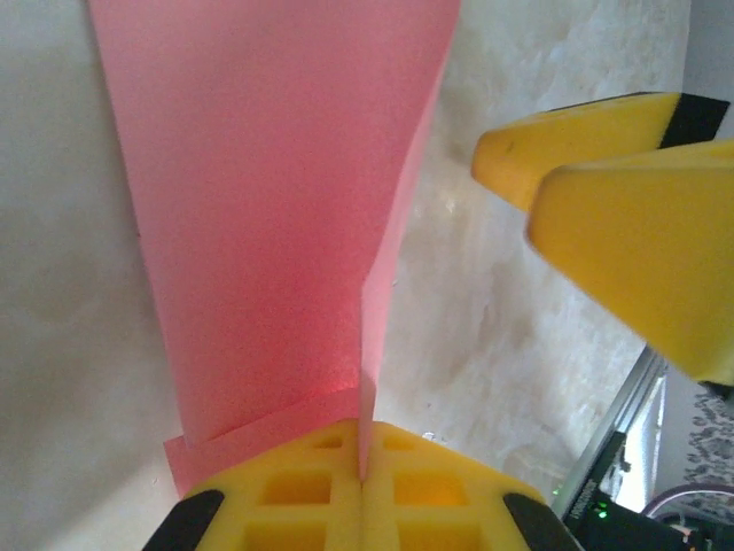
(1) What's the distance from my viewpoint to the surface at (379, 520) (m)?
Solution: That's 0.057 meters.
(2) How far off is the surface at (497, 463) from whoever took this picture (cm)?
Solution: Estimated at 22.6 centimeters.
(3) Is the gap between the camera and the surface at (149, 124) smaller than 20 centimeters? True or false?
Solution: true
